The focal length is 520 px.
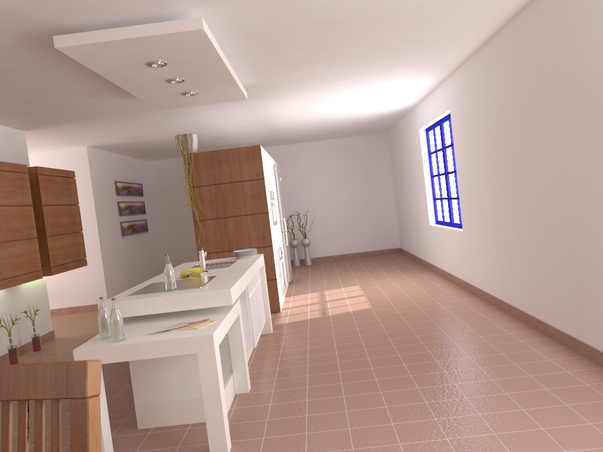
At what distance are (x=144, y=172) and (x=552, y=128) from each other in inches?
334

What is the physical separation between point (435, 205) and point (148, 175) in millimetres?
6017

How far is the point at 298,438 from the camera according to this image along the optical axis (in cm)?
283

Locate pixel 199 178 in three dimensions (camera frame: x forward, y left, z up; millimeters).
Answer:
(6159, 1205, 559)

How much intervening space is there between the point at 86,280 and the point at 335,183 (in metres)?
5.20

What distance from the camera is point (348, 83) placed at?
568 cm

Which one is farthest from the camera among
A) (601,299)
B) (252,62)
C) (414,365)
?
(252,62)

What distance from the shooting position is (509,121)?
4374 millimetres

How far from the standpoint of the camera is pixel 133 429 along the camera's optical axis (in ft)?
10.5

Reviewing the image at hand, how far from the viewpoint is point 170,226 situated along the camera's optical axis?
10942 mm

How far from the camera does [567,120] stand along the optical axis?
3.42m

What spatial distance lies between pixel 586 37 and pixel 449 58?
212cm

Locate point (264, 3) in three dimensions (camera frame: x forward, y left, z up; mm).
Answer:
(3189, 225, 1357)

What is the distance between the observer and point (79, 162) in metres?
7.90

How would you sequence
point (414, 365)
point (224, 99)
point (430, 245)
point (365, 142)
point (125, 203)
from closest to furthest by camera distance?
point (414, 365) < point (224, 99) < point (430, 245) < point (125, 203) < point (365, 142)

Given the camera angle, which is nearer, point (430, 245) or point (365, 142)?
point (430, 245)

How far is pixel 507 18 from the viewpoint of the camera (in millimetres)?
4056

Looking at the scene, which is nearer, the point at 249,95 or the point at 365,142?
the point at 249,95

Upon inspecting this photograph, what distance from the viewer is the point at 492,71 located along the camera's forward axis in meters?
4.62

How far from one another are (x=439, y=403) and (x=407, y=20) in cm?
265

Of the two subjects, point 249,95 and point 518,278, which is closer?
point 518,278

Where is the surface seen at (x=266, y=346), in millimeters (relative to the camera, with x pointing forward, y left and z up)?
(4778, 321, -1102)

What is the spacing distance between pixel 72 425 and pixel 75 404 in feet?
0.10
